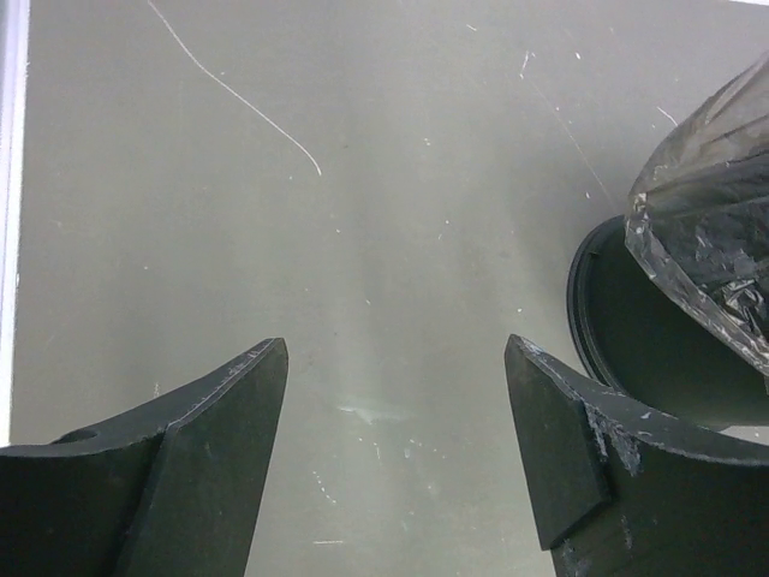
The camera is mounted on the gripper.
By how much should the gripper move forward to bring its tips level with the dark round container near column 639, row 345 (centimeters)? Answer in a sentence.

For the fingertips to be even with the dark round container, the arm must advance 14 cm.

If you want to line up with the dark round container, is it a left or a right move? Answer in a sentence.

The lateral correction needed for the dark round container is to the right.

